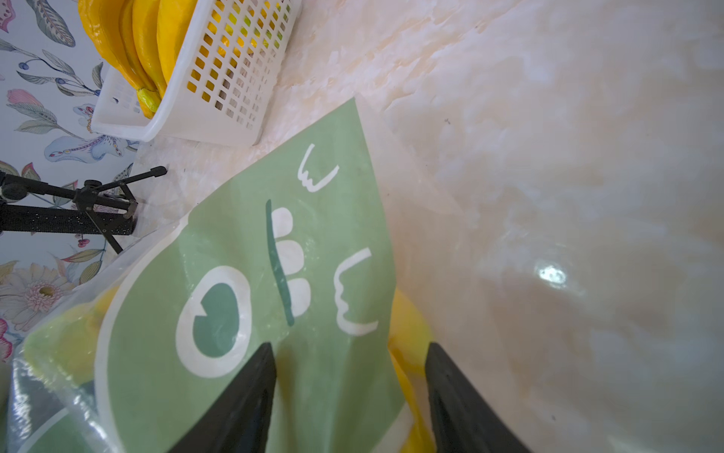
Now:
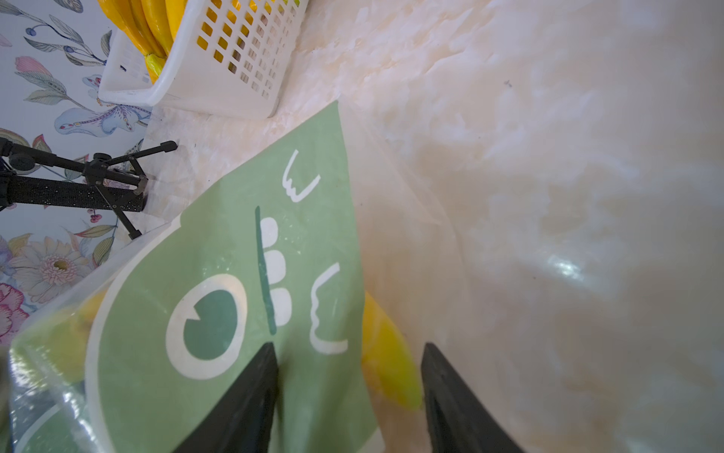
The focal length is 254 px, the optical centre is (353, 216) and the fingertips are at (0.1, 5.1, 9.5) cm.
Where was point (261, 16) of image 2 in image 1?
[247, 50]
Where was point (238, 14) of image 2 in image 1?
[227, 49]
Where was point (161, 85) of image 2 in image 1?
[159, 118]
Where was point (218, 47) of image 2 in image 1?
[209, 78]
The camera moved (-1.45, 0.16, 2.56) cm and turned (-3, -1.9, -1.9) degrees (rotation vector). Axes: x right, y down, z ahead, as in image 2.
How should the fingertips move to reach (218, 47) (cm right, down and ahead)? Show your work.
In image 1: (209, 78)
Lens distortion: small, but non-square pixels can throw off triangulation
Estimated depth ≈ 19.8 cm
Right of the camera ≈ -10.6 cm
Down from the camera ≈ -12.3 cm
Offset = (right, down, depth) - fingertips = (-10.6, -12.3, 19.8) - (0.1, 5.1, 9.5) = (-10.7, -17.4, 10.3) cm
Between the fingers? no
